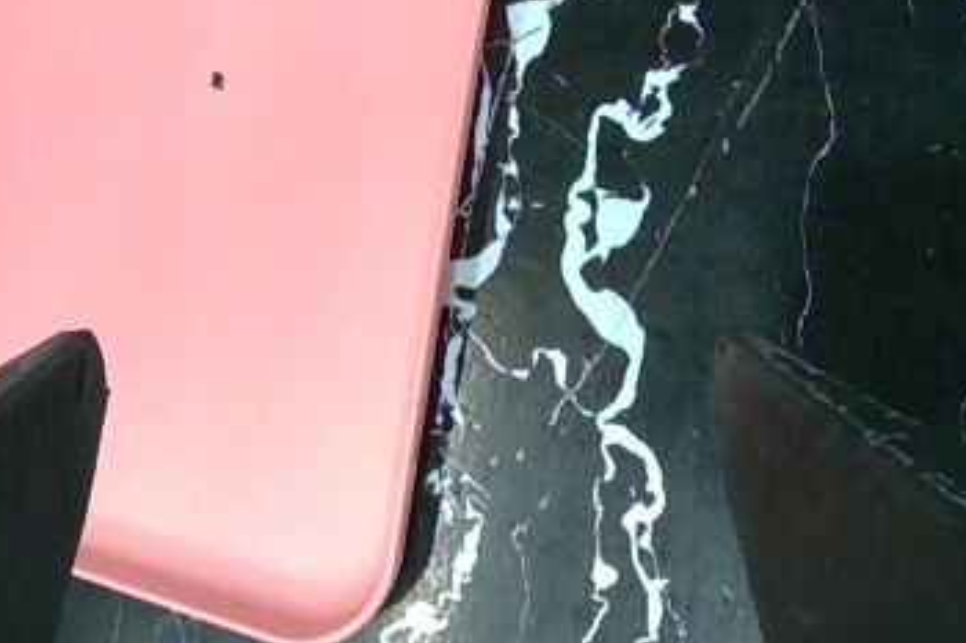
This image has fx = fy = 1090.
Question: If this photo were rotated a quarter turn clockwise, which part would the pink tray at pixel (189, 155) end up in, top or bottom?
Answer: Top

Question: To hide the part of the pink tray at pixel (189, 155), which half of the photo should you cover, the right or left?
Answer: Left

